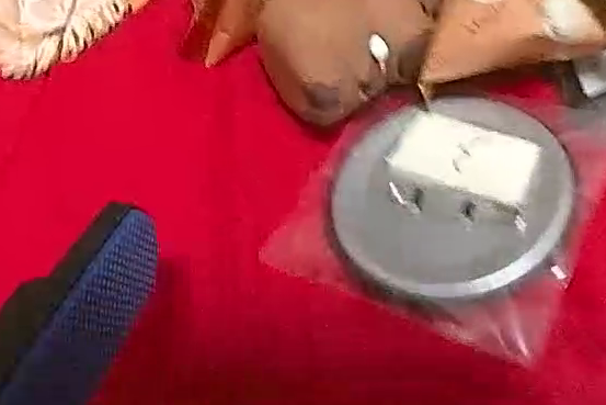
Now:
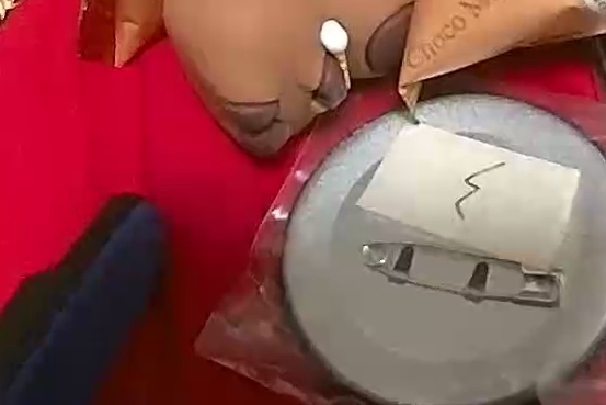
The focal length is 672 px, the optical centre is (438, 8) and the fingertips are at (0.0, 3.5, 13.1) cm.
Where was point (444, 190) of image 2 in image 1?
[447, 154]
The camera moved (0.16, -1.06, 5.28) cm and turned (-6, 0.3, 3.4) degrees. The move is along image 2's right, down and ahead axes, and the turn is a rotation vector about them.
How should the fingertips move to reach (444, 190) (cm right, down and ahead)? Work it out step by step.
Match in image 1: (447, 154)
Lens distortion: small
Corrected for the turn = (447, 154) rotated by (6, -0.3, -3.4) degrees = (450, 81)
Parallax in y = 81 - 190 = -109 px
Pixels from centre = 81 - 8 = 73 px
Depth = (focal length * move down - pixels from centre * move ahead) / parallax = (672 * (-1.06) - 73 * 5.28) / (-109) = (-712.32 - 385.44) / (-109) = -1097.76 / (-109) = 10.1 cm
Right of the camera = (x - centre x) * depth / focal length = (444 - 438) * 10.1 / 672 = 0.1 cm
Down from the camera = (y - centre y) * depth / focal length = (190 - 8) * 10.1 / 672 = 2.7 cm
From the fingertips = (right, down, depth) - fingertips = (0.1, 2.7, 10.1) - (0.0, 3.5, 13.1) = (0.1, -0.8, -3.0) cm
If I closed now, would that point be between the fingertips? maybe
